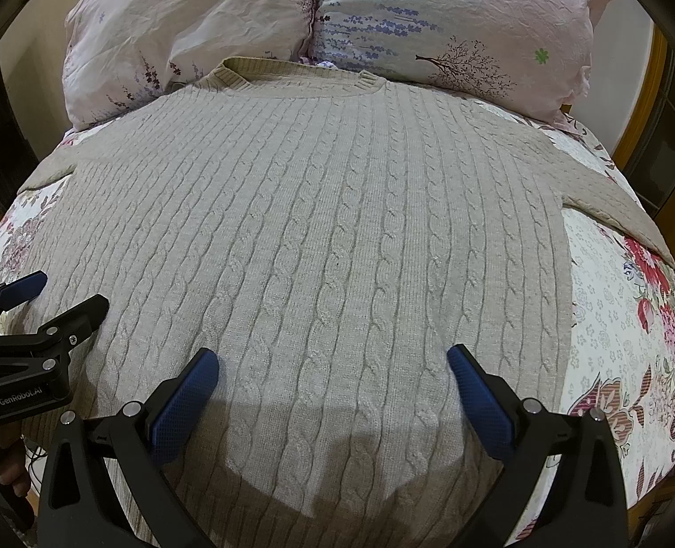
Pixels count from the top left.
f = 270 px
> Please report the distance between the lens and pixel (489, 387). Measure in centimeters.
About 8.2 centimeters from the camera.
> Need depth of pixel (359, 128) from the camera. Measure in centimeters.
Around 20.0 centimeters.
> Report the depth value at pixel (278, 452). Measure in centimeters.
Somewhere near 9.0 centimeters.
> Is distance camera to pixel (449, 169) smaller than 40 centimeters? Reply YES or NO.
YES
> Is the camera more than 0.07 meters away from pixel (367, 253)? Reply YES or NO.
YES
